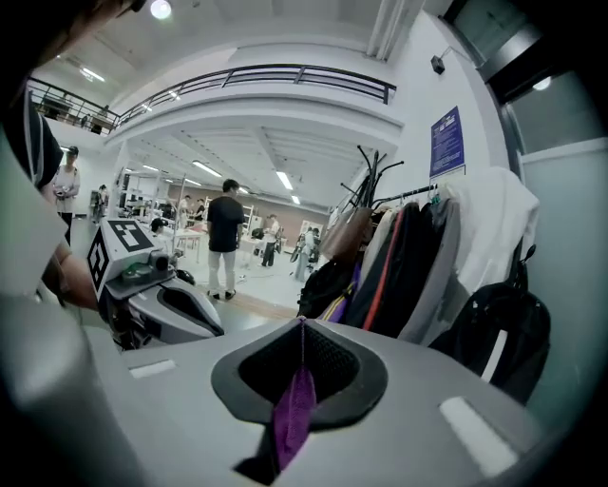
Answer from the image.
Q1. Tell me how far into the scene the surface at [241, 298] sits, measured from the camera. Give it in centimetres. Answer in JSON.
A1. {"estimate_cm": 235}

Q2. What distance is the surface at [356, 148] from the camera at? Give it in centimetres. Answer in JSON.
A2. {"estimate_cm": 193}

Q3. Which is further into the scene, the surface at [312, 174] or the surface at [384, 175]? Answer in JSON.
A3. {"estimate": "surface at [312, 174]"}

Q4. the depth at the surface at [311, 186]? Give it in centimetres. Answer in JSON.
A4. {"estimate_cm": 411}

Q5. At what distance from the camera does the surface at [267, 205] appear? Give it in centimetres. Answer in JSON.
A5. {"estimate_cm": 480}

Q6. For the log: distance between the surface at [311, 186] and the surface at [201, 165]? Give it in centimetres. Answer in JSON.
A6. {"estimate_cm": 336}

